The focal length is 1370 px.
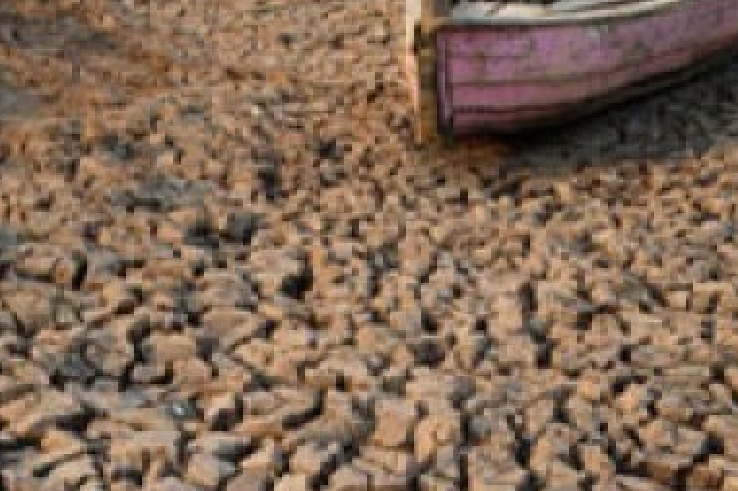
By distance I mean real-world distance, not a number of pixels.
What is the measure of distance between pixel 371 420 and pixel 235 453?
509 millimetres

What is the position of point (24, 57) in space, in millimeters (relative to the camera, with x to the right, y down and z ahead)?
(-2139, -1167, 8373)

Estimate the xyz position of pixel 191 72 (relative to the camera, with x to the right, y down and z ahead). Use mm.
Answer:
(-1143, -1111, 8720)

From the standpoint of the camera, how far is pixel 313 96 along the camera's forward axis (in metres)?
8.39

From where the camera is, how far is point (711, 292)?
588 centimetres

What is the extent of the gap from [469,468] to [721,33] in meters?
5.00

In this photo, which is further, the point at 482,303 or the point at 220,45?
the point at 220,45

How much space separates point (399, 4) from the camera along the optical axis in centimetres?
1067

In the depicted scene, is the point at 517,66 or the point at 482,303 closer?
the point at 482,303

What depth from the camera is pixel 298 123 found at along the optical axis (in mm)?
7806

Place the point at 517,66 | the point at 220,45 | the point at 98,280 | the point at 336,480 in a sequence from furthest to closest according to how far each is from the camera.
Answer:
the point at 220,45 > the point at 517,66 > the point at 98,280 > the point at 336,480

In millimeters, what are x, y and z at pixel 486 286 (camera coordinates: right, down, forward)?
(498, 171, 5851)

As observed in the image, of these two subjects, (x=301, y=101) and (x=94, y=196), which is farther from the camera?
(x=301, y=101)

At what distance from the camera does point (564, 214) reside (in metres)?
6.76

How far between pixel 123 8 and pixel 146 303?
5.21 meters

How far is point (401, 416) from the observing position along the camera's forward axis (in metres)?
4.68

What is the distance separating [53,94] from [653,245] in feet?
11.6

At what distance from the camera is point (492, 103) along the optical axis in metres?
7.19

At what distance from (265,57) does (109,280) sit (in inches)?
156

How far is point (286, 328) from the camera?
5.33 meters

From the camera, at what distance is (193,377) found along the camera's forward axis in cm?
490

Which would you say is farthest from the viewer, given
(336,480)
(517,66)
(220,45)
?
(220,45)

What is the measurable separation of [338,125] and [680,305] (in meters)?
2.67
